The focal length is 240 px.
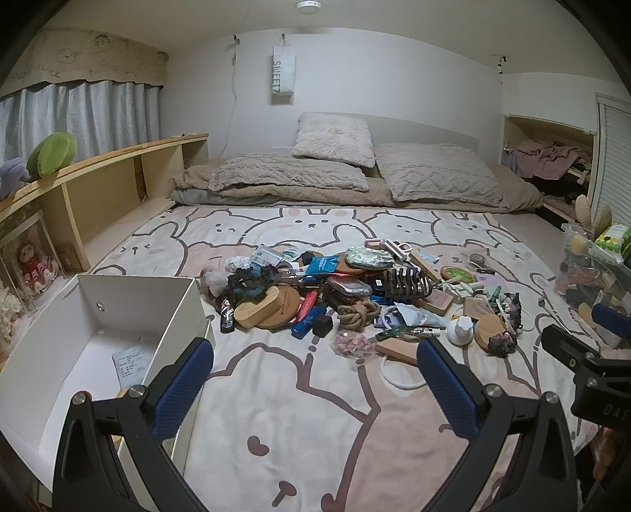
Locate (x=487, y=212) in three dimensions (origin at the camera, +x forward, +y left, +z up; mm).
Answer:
(933, -854, 284)

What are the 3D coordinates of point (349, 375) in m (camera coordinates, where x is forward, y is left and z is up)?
(0.313, -0.051, -0.147)

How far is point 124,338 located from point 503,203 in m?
1.52

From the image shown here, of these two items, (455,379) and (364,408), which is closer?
(455,379)

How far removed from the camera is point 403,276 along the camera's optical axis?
1.446 ft

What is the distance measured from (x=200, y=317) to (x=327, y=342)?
19.4cm

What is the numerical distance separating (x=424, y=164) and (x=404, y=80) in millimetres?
594

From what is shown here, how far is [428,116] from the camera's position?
43.94 inches

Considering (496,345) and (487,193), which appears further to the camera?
(487,193)

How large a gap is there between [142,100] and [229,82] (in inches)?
19.99

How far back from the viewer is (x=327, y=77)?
1.01m

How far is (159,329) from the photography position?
0.33 m

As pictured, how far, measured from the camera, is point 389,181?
100.4cm

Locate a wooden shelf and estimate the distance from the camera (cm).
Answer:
(118, 185), 77.5 cm

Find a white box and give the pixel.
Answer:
(91, 343)

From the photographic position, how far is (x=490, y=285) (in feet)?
1.52

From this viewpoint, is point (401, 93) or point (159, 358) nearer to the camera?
point (159, 358)

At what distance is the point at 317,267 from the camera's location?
1.677 feet

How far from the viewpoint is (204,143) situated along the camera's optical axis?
46.58 inches
